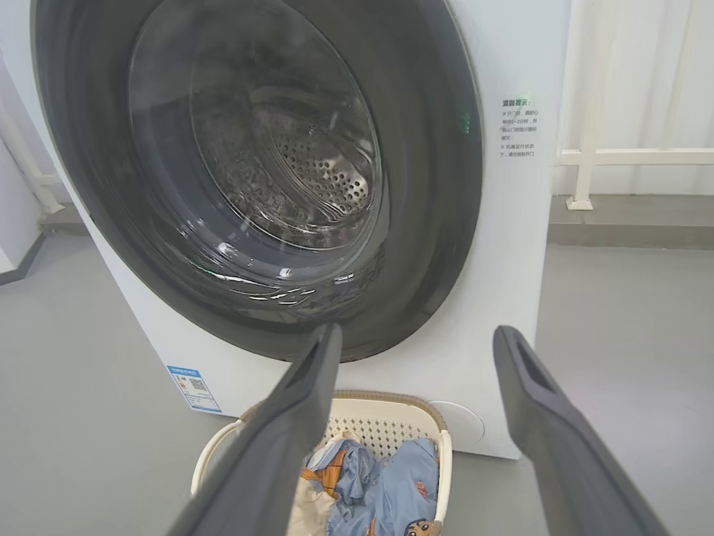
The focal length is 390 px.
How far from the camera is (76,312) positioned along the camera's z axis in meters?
1.121

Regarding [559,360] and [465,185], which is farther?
[559,360]

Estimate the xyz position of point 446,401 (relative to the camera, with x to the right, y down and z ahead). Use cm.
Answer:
(11.6, 17.4, 49.1)

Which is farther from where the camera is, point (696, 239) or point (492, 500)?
point (696, 239)

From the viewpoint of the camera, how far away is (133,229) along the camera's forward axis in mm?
478

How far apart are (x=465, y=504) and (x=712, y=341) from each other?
574mm

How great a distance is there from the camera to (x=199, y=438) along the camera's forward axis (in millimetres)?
664

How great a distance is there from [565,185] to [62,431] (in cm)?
131.7

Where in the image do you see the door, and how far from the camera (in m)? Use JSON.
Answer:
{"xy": [437, 188], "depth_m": 0.310}

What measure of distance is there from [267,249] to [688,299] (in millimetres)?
871

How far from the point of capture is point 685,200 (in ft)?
3.381

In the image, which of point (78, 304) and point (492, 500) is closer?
point (492, 500)

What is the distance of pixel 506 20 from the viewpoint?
0.273 m

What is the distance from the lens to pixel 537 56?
0.908 feet

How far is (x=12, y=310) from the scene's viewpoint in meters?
1.201

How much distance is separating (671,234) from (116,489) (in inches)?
51.41

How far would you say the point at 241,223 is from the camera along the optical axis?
519 millimetres

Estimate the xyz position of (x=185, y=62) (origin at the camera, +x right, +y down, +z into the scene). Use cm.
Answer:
(-16.9, -20.5, 40.7)
